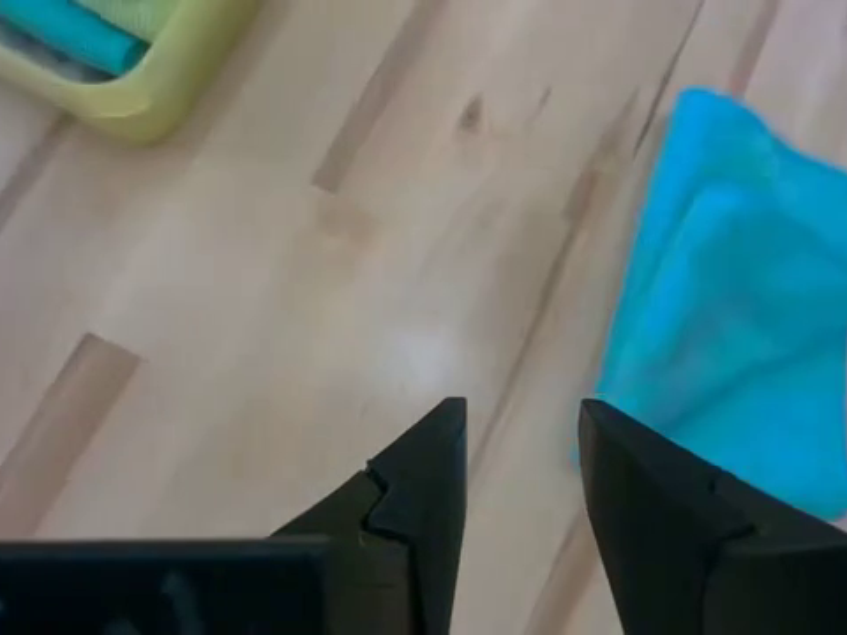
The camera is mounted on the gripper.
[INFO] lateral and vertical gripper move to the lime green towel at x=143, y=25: left 5 in, up 3 in
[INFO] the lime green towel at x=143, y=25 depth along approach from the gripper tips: 5 in
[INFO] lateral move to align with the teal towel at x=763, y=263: right 5 in
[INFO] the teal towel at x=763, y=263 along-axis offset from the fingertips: 7 in
